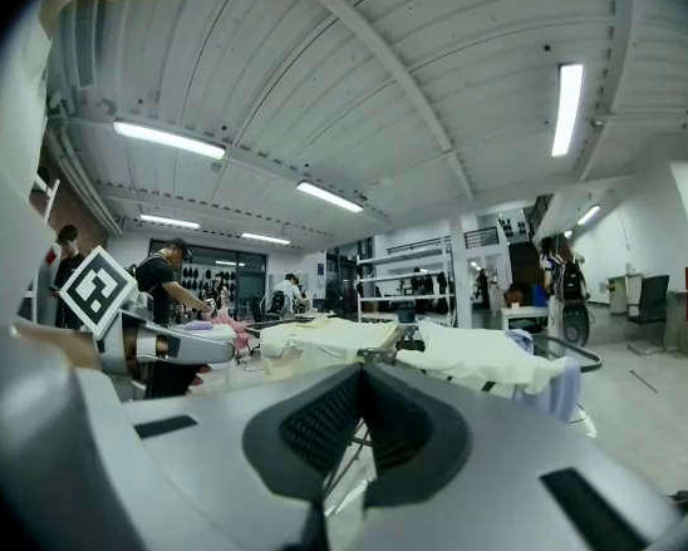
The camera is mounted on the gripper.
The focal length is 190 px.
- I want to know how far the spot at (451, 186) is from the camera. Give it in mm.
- It's 2756 mm away.
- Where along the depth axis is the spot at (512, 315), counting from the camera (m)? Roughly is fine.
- 1.70 m.
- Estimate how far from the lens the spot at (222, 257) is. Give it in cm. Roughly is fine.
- The depth is 538 cm.
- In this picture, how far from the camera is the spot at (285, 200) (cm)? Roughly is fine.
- It's 341 cm away.
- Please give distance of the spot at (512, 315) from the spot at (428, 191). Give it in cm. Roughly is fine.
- Approximately 245 cm.
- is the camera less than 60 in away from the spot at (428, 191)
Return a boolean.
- False
